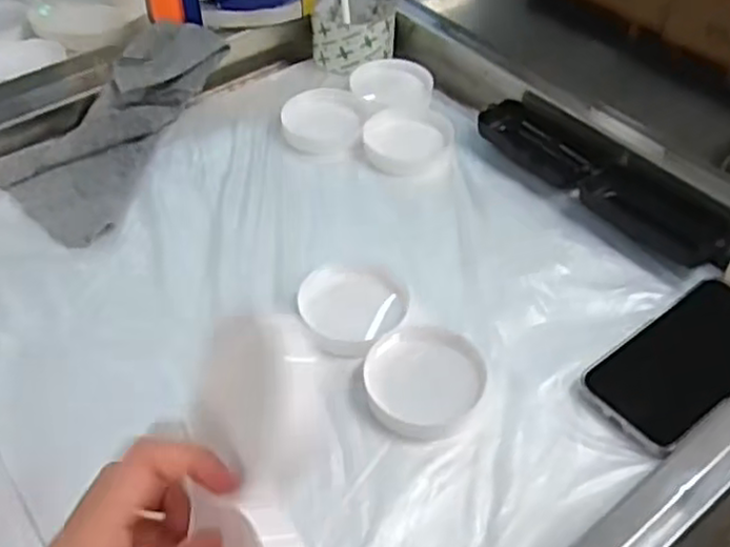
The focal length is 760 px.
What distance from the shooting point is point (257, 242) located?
1.930ft

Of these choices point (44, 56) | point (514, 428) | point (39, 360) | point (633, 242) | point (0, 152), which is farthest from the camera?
point (44, 56)

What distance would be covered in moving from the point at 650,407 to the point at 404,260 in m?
0.204

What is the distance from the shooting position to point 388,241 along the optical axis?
0.589 m

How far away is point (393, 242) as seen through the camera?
0.588 m

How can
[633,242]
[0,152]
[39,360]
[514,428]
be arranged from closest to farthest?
[514,428] < [39,360] < [633,242] < [0,152]

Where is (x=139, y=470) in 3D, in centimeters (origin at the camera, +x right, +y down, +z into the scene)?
(-8.4, 7.4, 28.3)

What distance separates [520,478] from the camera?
0.441 meters

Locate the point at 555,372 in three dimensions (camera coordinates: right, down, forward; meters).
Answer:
(0.125, 0.065, 0.495)

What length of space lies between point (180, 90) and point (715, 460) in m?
0.535

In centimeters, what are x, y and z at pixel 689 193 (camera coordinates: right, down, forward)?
(25.4, -6.3, 59.4)

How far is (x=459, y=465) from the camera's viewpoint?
0.451 meters

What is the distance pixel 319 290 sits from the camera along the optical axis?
0.532 metres

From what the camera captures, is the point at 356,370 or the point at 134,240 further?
the point at 134,240

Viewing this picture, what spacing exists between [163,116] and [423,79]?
0.805ft

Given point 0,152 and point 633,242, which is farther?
point 0,152

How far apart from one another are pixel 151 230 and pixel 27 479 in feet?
0.707

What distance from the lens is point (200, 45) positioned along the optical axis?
69.8cm

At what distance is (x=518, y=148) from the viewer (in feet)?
2.150

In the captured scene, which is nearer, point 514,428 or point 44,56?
point 514,428

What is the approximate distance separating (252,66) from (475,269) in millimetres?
367

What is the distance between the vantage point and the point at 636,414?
0.468 meters

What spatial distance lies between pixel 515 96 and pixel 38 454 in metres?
0.489
